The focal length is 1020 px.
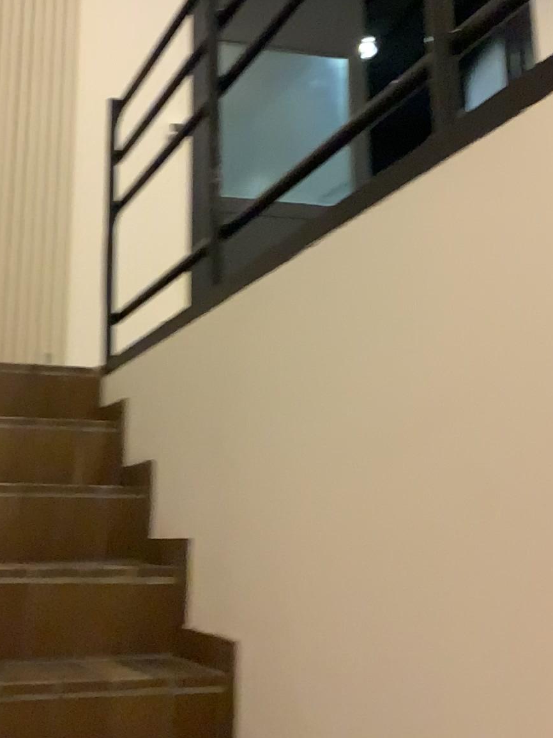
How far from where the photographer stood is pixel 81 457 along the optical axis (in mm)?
2654

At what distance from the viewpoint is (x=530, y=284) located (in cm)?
121

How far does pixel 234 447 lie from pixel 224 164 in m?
2.72

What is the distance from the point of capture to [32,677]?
6.12 feet

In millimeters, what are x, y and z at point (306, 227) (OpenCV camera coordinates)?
(52, -245, 1762)

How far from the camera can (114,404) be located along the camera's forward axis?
2.90 meters

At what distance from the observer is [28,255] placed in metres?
4.17

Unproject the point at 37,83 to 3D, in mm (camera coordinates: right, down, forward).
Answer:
(-1041, -1244, 4337)

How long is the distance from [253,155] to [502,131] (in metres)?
3.38

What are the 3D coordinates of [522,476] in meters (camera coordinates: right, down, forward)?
(0.28, 0.12, 1.21)

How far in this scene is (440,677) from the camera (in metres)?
1.32

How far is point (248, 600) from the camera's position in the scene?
1873 millimetres

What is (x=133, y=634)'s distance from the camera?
2.22 metres

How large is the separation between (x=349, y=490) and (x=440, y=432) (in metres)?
0.25

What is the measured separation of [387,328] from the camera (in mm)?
1506

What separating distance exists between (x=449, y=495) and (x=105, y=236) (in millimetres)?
2063
